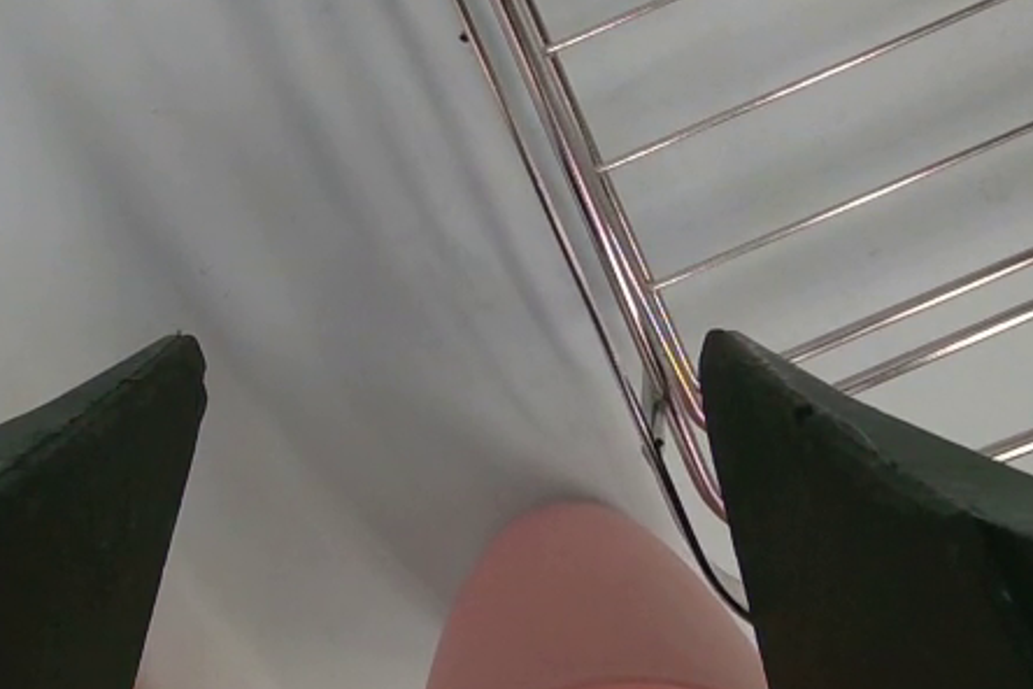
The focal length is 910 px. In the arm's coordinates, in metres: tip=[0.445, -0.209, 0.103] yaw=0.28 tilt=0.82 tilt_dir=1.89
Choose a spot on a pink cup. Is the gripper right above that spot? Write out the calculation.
Pink cup: at (594, 676)
Going straight down, the gripper lands at: (464, 295)
Gap right in the picture ≈ 0.023 m
Gap up in the picture ≈ -0.050 m
Picture right, in the arm's axes = (cos(yaw), sin(yaw)) = (cos(0.28), sin(0.28)) = (0.961, 0.276)
Picture up, in the arm's axes = (-sin(yaw), cos(yaw)) = (-0.276, 0.961)
Move = gap right × picture right + gap up × picture up = 0.023 × (0.961, 0.276) + (-0.050) × (-0.276, 0.961) = (0.036, -0.042) m
Target = tip + move = (0.445, -0.209) + (0.036, -0.042) = (0.481, -0.251) m
Distance to move = √(0.036² + (-0.042)²) = 0.055 m
Lined up (within 0.02 m)? 0.055 ≥ 0.02, so no
